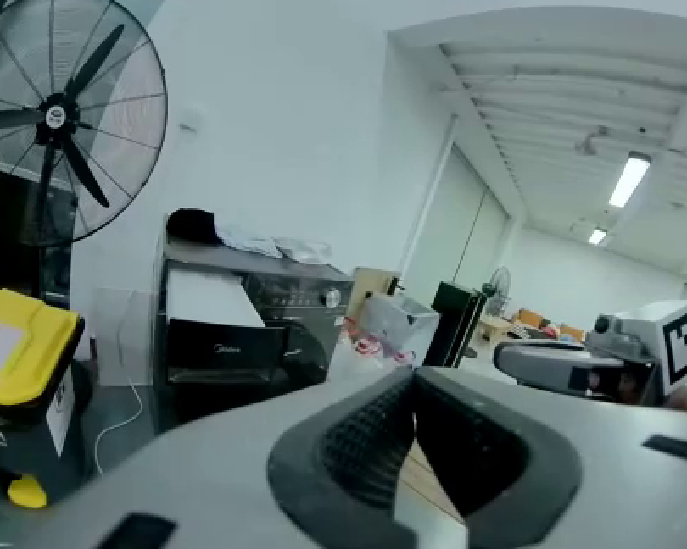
drawer visible? True or false?
True
